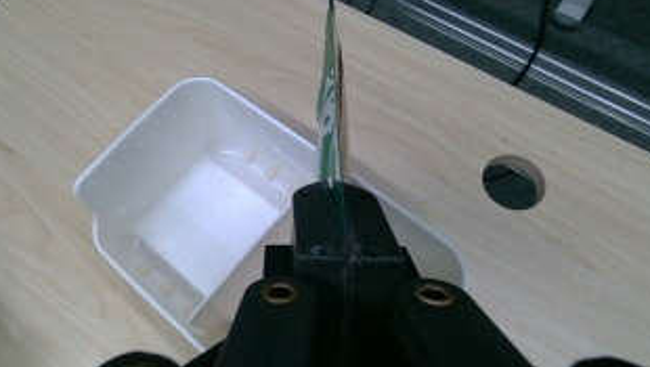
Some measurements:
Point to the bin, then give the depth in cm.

(116, 173), 30.9 cm

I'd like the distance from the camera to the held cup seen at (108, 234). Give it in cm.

I can't tell, because I don't see any held cup.

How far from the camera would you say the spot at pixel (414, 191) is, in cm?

38.4 cm.

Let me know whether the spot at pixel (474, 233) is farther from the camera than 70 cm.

No.

